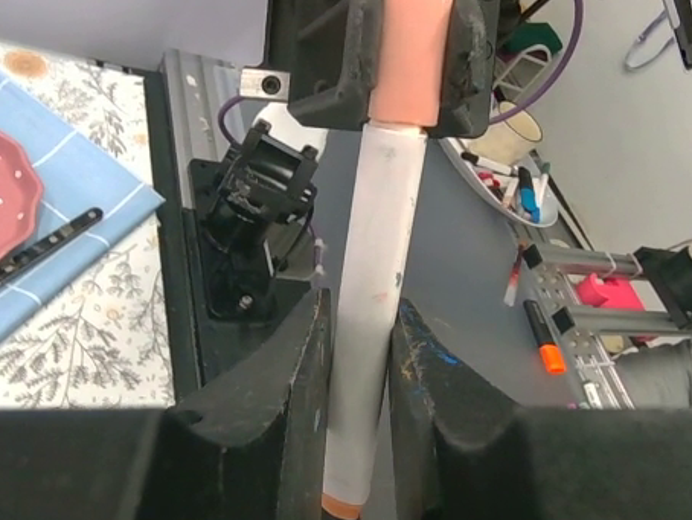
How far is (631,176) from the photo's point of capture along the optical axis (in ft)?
7.49

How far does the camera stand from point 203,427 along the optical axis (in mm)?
67

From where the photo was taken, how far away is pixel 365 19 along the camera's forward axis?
10.2 cm

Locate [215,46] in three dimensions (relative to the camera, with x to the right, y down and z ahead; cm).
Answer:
(-17.0, -27.9, 77.1)

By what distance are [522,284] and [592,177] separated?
1.81 meters

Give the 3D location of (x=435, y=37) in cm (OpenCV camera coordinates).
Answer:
(1.6, -3.9, 10.3)

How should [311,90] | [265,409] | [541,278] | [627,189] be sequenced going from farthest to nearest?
[627,189]
[541,278]
[311,90]
[265,409]

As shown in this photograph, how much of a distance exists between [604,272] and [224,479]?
98.2cm

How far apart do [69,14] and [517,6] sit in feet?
4.71

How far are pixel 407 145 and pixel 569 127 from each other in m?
2.68

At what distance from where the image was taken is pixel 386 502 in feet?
1.77

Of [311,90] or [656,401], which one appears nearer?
[311,90]

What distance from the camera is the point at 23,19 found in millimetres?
660

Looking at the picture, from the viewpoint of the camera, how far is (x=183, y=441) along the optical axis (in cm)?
3.9

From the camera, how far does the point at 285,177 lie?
513 mm

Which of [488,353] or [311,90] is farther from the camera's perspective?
[488,353]

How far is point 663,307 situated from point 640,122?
1551 millimetres

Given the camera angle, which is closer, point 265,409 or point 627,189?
point 265,409

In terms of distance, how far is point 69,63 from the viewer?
0.67 m

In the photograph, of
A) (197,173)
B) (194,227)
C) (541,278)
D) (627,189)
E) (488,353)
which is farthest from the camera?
(627,189)

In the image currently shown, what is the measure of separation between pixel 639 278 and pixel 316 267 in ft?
2.01

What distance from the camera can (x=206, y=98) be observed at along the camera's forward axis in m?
0.74

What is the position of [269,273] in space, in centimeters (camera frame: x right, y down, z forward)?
(-7.8, 1.3, 61.4)
